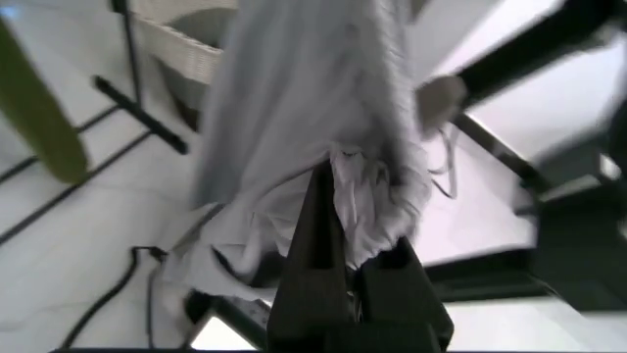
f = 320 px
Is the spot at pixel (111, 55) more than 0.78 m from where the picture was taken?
yep
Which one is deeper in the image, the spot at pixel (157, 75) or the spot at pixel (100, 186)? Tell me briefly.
The spot at pixel (157, 75) is the farther one.
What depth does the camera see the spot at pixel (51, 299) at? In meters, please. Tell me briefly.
Estimated at 0.814 m.
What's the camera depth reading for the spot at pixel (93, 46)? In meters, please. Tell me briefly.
Maybe 1.161 m.
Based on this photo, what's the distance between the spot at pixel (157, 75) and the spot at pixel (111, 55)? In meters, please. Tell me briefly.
Roughly 0.179 m.
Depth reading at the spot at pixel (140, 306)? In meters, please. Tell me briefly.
I'd estimate 0.869 m.
